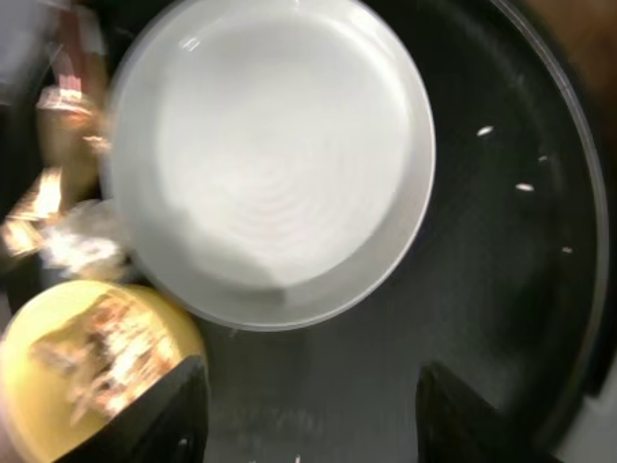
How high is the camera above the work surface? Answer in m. It's 0.25 m up.
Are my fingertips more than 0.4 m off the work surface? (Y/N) N.
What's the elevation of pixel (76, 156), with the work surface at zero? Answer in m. Its height is 0.02 m.
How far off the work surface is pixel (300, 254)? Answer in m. Its height is 0.00 m.
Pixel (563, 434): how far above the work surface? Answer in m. It's 0.02 m up.
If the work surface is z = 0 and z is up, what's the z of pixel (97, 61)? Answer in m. It's 0.02 m up.
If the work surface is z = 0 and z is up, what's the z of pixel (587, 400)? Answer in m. Its height is 0.02 m.
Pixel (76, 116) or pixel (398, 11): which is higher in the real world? It's pixel (76, 116).
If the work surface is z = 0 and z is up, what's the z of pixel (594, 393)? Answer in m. It's 0.02 m up.
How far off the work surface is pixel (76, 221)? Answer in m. It's 0.03 m up.
